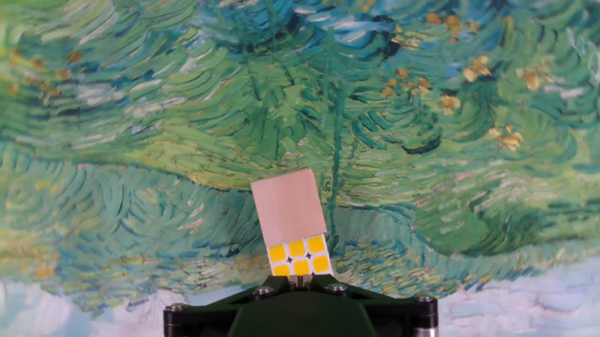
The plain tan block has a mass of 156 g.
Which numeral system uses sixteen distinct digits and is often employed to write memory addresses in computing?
Hexadecimal.
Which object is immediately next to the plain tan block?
A puzzle cube with yellow squares is next to the tan block.
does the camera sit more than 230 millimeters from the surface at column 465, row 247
Yes
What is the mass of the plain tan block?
The plain tan block has a mass of 156 g.
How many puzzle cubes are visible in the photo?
One puzzle cube.
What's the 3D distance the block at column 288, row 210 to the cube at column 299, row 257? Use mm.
46
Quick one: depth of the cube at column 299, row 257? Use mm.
394
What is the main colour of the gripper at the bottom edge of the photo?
Black.
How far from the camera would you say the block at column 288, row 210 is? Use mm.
391
